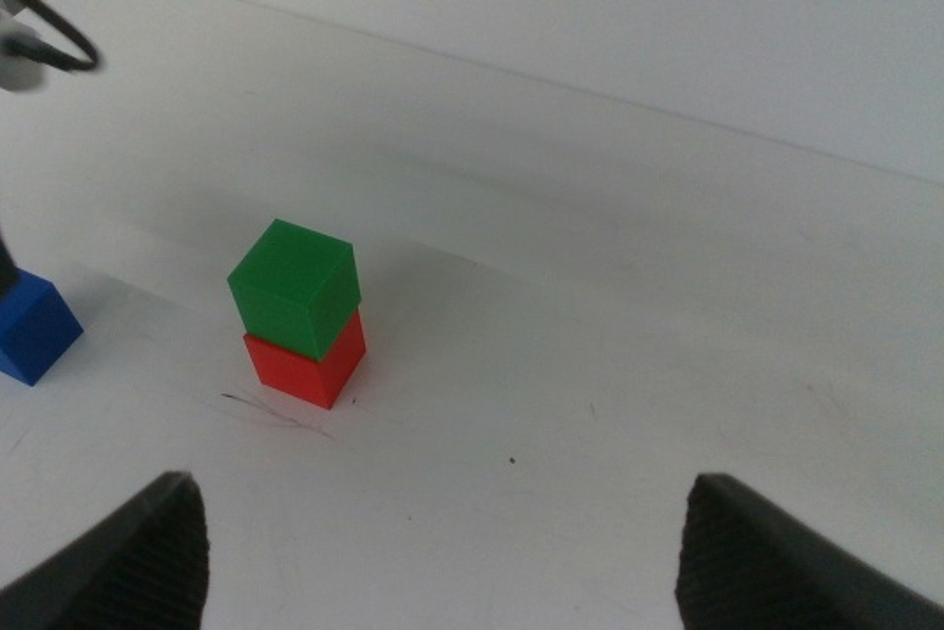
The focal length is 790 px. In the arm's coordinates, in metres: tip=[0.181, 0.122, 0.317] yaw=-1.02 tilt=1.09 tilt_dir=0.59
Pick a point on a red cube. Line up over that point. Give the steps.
Red cube: at (308, 366)
Spot straight below the gripper: below the picture
Gap right in the picture ≈ -0.081 m
Gap up in the picture ≈ 0.224 m
Picture right, in the arm's axes = (cos(yaw), sin(yaw)) = (cos(-1.02), sin(-1.02)) = (0.523, -0.852)
Picture up, in the arm's axes = (-sin(yaw), cos(yaw)) = (0.852, 0.523)
Move = gap right × picture right + gap up × picture up = -0.081 × (0.523, -0.852) + 0.224 × (0.852, 0.523) = (0.148, 0.186) m
New position = tip + move = (0.181, 0.122) + (0.148, 0.186) = (0.329, 0.308) m
Distance to move = √(0.148² + 0.186²) = 0.238 m
Lined up already (within 0.02 m)? 0.238 ≥ 0.02, so no
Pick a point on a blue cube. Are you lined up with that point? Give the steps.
Blue cube: at (13, 328)
Spot straight below the gripper: below the picture
Gap right in the picture ≈ -0.260 m
Gap up in the picture ≈ 0.256 m
Picture right, in the arm's axes = (cos(yaw), sin(yaw)) = (cos(-1.02), sin(-1.02)) = (0.523, -0.852)
Picture up, in the arm's axes = (-sin(yaw), cos(yaw)) = (0.852, 0.523)
Move = gap right × picture right + gap up × picture up = -0.260 × (0.523, -0.852) + 0.256 × (0.852, 0.523) = (0.082, 0.355) m
New position = tip + move = (0.181, 0.122) + (0.082, 0.355) = (0.263, 0.477) m
Distance to move = √(0.082² + 0.355²) = 0.364 m
Lined up (within 0.02 m)? 0.364 ≥ 0.02, so no
